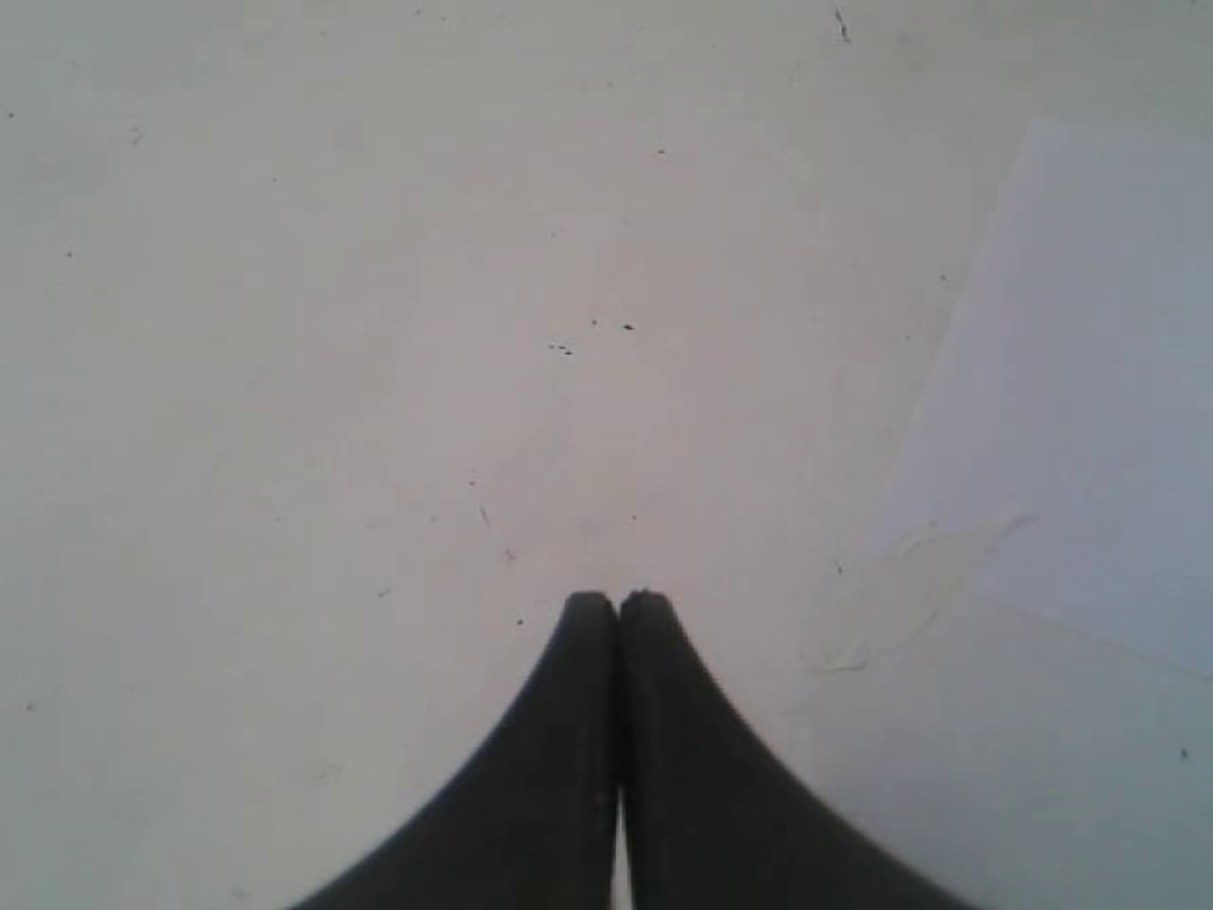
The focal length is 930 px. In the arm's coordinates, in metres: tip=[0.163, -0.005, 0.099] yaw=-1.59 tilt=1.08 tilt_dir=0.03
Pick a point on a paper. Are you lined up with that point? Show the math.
Paper: pixel (1064, 416)
Where the gripper would land, going straight down: (649, 899)
Offset right in the image: about 0.126 m
Offset up in the image: about 0.126 m
Image right, in the arm's axes = (cos(yaw), sin(yaw)) = (cos(-1.59), sin(-1.59)) = (-0.019, -1.000)
Image up, in the arm's axes = (-sin(yaw), cos(yaw)) = (1.000, -0.019)
Move = offset right * image right + offset up * image up = 0.126 * (-0.019, -1.000) + 0.126 * (1.000, -0.019) = (0.124, -0.128) m
Target = tip + move = (0.163, -0.005) + (0.124, -0.128) = (0.287, -0.133) m
Distance to move = sqrt(0.124^2 + (-0.128)^2) = 0.178 m
Lined up (within 0.02 m)? 0.178 >= 0.02, so no
